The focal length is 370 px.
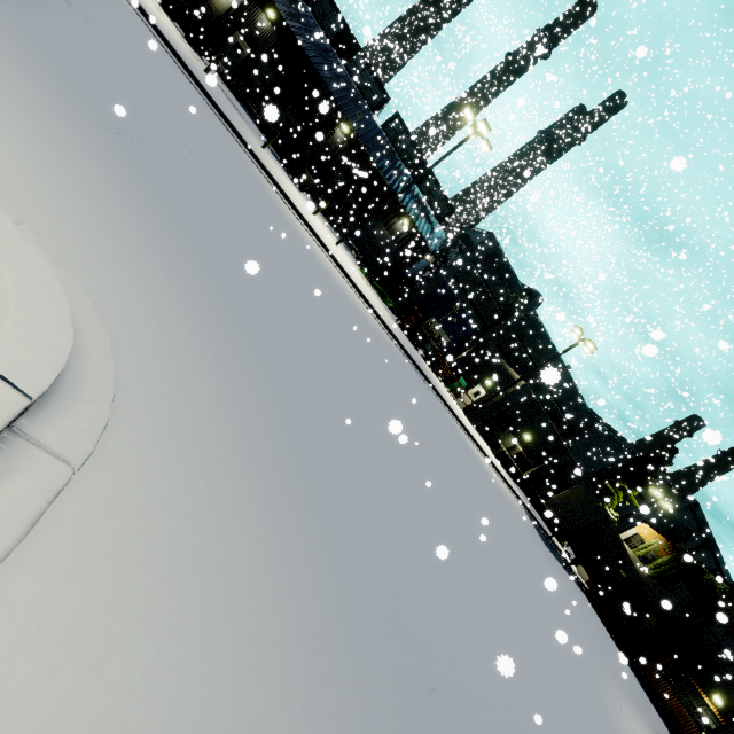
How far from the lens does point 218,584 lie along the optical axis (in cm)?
242

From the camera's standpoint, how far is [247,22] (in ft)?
93.5

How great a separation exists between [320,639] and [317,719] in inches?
19.1

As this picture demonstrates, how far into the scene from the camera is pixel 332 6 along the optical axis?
30.8 meters

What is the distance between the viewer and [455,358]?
3312cm

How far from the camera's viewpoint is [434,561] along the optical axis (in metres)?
5.87

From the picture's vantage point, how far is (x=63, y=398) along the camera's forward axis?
2.21 metres

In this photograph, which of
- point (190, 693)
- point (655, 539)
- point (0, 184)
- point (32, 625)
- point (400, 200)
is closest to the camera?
point (32, 625)

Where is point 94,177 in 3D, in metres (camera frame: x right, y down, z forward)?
(-3.06, -2.13, 4.12)

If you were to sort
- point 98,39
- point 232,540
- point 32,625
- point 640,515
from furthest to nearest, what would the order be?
point 640,515
point 98,39
point 232,540
point 32,625

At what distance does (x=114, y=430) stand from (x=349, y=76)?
127ft

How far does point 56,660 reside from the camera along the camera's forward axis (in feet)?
5.15

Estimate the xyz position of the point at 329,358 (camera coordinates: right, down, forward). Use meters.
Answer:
(-0.78, -0.18, 7.68)

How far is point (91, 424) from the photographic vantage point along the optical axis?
2252mm

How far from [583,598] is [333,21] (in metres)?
47.9

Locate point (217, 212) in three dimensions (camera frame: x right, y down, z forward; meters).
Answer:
(-2.93, -3.02, 7.18)

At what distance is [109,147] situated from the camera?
4.90m

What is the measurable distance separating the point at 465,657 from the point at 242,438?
4127 millimetres

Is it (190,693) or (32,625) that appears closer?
(32,625)

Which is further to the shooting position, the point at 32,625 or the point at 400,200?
the point at 400,200

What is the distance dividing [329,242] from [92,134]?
15339 mm

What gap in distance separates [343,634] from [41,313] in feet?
10.7
